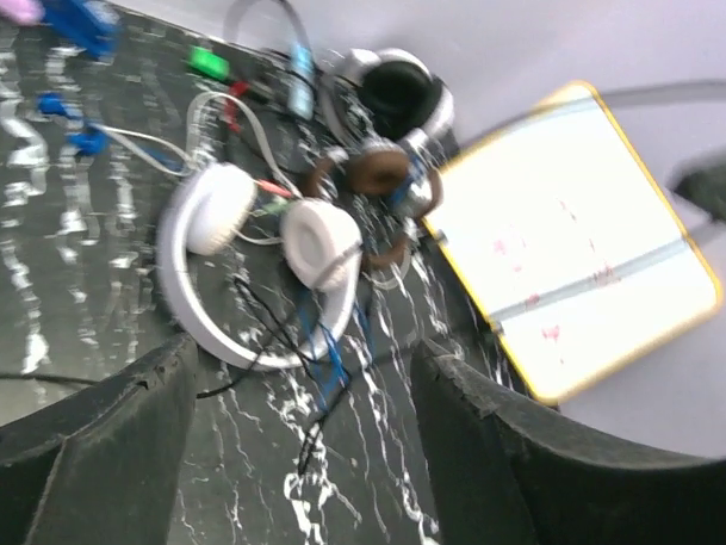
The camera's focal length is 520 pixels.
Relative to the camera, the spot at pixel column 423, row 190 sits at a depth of 66.6 centimeters.
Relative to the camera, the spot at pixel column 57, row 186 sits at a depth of 38.8 centimeters.
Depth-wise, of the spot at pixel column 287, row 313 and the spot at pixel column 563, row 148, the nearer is the spot at pixel column 287, row 313.
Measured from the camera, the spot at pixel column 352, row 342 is 55.8 centimeters away.
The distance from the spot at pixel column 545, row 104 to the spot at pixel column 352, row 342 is 42.3 centimeters.
